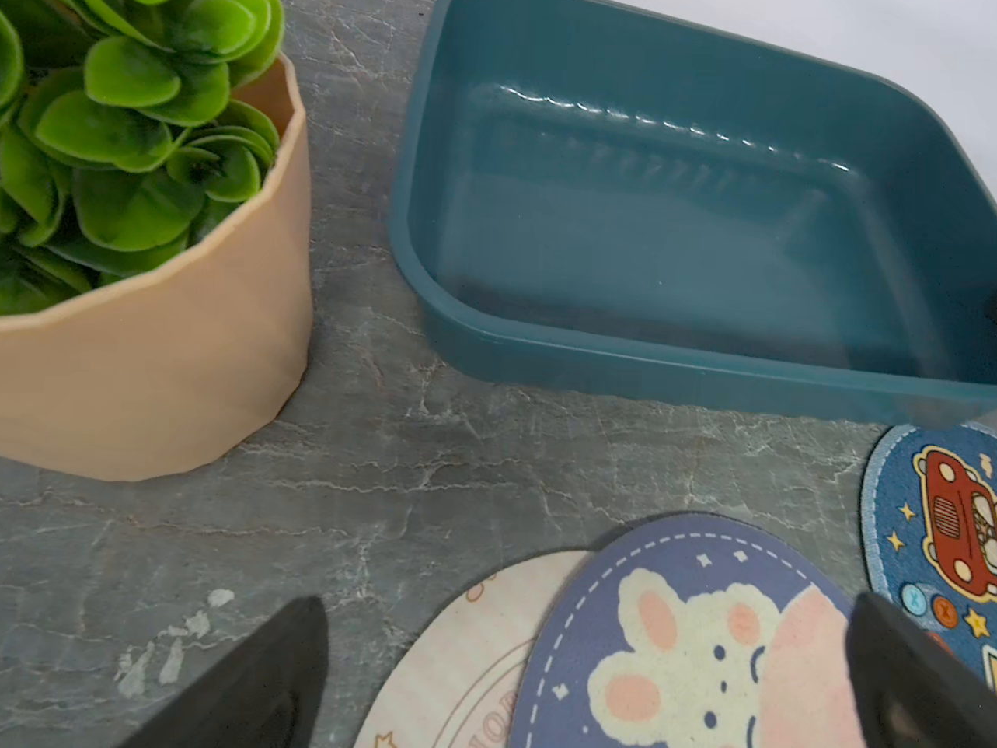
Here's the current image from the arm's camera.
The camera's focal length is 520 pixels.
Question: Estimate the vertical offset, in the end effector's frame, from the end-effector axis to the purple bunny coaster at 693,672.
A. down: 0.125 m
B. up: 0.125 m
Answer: A.

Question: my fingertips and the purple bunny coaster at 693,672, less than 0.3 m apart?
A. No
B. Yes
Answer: B.

